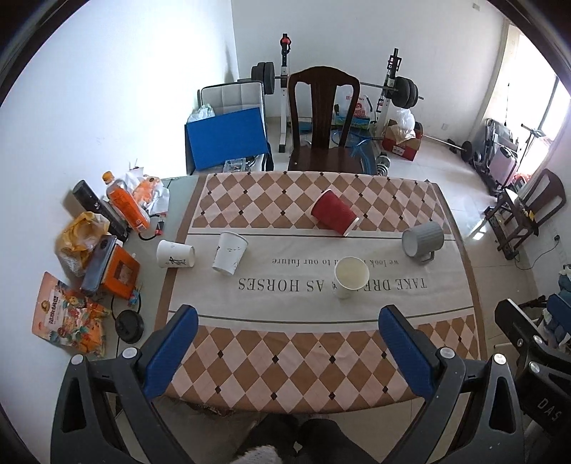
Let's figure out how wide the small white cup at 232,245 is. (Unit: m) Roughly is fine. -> 0.06 m
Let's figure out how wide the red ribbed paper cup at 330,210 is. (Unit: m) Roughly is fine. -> 0.07 m
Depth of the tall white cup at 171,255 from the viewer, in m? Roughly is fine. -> 0.49 m
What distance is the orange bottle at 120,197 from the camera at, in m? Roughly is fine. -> 0.46 m
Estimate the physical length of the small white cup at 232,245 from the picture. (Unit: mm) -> 99 mm
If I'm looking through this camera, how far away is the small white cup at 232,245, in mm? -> 499 mm
